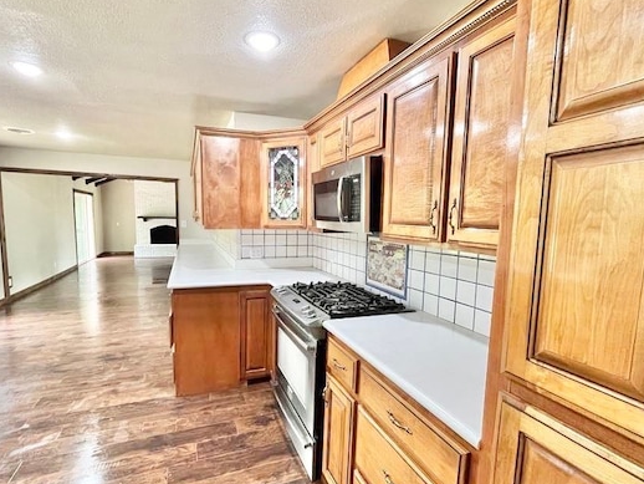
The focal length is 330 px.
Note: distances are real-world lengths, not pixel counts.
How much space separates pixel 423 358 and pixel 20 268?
6.72 metres

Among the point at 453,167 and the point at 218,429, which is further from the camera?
the point at 218,429

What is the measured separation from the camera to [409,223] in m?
1.47

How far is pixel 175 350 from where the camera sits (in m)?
2.51

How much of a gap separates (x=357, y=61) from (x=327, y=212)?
942 millimetres

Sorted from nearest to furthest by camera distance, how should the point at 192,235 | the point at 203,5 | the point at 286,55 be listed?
the point at 203,5, the point at 286,55, the point at 192,235

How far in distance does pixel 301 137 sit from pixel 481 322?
1.86 m

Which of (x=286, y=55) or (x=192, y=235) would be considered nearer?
(x=286, y=55)

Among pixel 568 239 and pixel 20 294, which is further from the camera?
pixel 20 294

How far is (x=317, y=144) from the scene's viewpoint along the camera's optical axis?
2.43 meters

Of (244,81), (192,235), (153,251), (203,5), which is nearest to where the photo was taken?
(203,5)

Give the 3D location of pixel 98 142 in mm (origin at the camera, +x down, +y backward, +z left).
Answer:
(-1356, -4473, 3068)

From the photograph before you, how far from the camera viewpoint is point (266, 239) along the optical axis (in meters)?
3.19

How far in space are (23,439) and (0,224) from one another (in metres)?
4.23

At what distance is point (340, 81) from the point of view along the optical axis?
8.02 feet

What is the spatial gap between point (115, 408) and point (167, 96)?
2.44 meters

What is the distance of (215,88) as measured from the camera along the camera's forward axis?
100 inches

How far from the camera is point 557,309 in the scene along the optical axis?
0.65 m

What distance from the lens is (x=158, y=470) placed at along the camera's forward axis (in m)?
1.78

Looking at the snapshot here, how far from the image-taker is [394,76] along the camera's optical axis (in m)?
1.57

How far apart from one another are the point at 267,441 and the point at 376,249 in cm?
142

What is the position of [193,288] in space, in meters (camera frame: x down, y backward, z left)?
(0.35, -2.47, 0.98)

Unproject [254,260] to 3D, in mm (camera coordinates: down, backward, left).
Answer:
(183, -3159, 657)
